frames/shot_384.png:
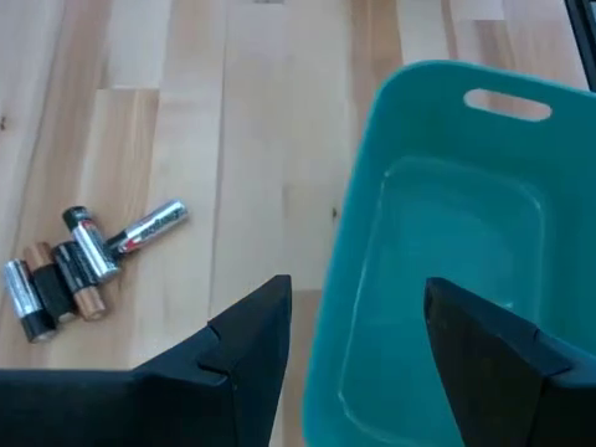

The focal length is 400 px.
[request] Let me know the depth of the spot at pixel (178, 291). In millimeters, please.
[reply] 245
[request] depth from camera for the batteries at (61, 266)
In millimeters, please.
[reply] 239
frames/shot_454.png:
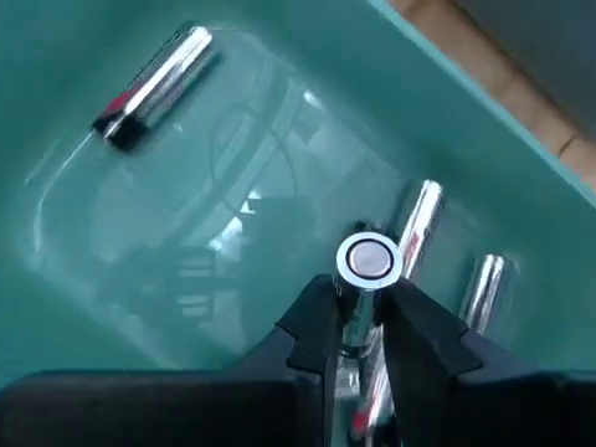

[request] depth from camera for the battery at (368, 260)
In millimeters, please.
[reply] 87
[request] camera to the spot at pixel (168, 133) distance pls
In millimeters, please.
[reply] 144
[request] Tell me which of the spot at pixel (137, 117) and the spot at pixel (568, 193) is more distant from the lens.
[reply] spot at pixel (137, 117)
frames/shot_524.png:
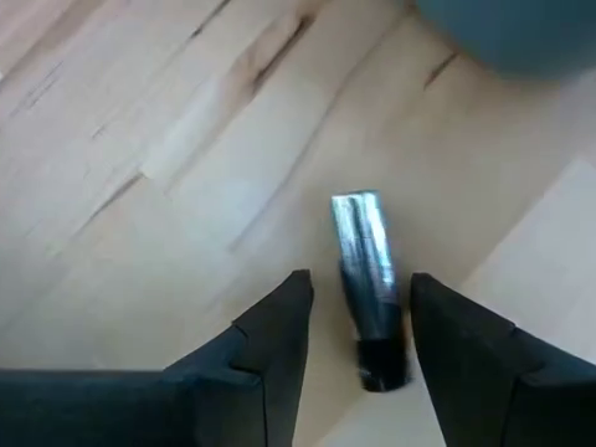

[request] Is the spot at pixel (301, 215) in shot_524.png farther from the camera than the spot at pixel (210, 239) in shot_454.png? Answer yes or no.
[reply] no
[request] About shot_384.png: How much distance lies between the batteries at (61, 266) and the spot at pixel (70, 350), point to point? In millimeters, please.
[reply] 48
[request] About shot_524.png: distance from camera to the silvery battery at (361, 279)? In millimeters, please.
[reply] 93
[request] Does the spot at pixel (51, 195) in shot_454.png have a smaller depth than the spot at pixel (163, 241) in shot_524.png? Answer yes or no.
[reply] no
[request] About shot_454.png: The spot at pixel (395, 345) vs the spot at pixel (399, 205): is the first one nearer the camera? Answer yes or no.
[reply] yes
